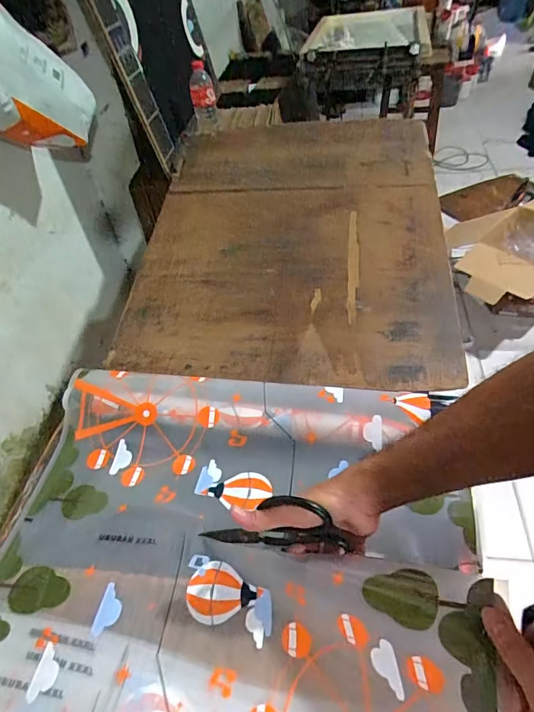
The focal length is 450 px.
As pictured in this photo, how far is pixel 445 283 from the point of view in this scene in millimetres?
822

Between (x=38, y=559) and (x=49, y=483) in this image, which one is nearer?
(x=38, y=559)

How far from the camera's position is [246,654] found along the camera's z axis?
470 mm

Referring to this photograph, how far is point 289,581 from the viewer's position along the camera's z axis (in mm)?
473

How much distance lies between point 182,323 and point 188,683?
53.5cm

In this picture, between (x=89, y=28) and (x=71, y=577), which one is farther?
(x=89, y=28)

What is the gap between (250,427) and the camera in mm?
643

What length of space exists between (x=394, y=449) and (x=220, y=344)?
423mm

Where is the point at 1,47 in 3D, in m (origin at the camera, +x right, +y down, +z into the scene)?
(-0.480, -0.556, 0.806)

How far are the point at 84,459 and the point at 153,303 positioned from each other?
1.036 feet

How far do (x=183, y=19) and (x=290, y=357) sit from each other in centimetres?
149.5

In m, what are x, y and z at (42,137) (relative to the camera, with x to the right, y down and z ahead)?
(-0.473, -0.460, 0.942)

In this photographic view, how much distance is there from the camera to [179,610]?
1.665ft

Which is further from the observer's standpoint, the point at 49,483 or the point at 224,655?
the point at 49,483

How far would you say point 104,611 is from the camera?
20.12 inches

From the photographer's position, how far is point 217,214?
960 millimetres

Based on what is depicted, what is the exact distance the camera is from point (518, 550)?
121.6cm

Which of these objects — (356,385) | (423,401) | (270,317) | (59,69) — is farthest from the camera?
(59,69)

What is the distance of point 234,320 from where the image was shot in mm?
796

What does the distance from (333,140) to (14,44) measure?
691mm

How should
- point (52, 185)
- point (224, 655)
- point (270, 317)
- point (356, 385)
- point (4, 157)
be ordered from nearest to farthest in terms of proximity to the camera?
point (224, 655), point (356, 385), point (270, 317), point (4, 157), point (52, 185)

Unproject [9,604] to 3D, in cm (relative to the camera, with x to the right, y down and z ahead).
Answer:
(-30.5, 29.4, 52.7)

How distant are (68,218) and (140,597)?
1.095 m
